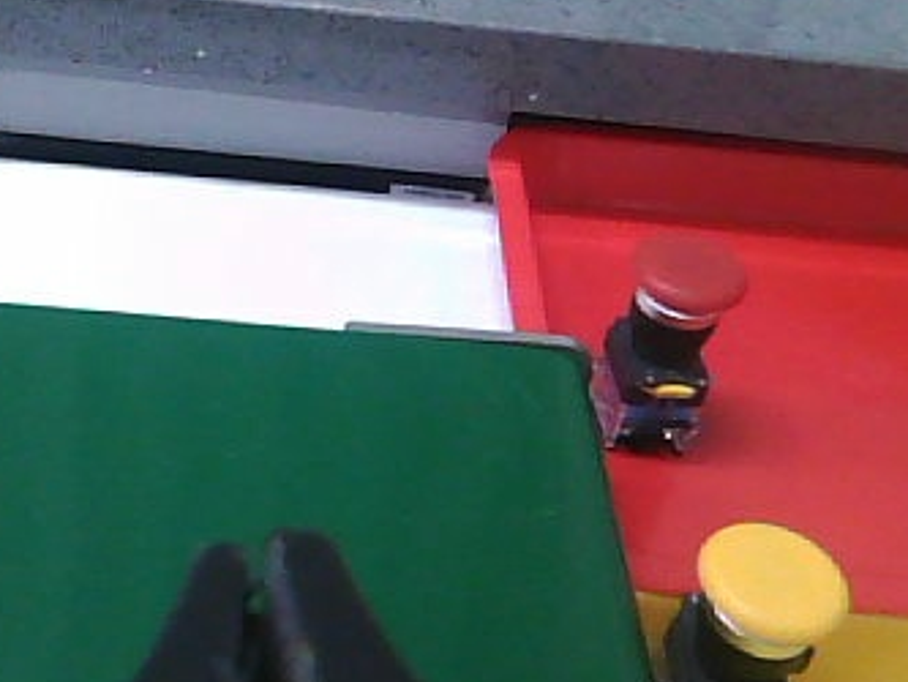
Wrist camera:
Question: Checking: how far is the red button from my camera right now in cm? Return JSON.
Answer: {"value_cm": 44.7}

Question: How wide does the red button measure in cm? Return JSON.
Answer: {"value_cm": 3.5}

